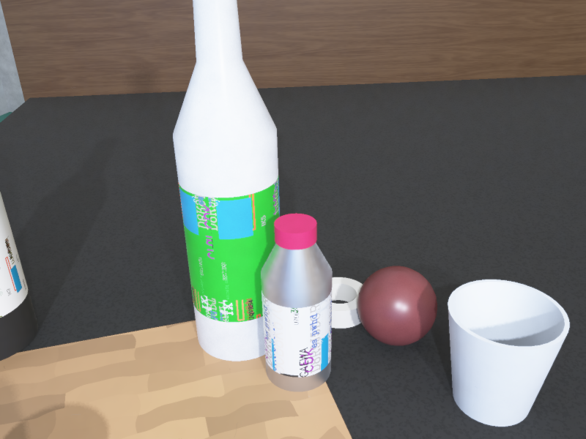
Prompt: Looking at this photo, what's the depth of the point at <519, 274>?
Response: 58.0 cm

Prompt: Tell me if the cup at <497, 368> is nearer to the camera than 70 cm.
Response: yes

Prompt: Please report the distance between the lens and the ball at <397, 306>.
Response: 44.9 cm

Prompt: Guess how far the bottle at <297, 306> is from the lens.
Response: 40.1 cm

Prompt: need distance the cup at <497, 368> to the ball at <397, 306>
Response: 9.6 cm

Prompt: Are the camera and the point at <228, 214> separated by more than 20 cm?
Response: yes

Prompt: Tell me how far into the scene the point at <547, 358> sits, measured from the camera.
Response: 37.0 cm

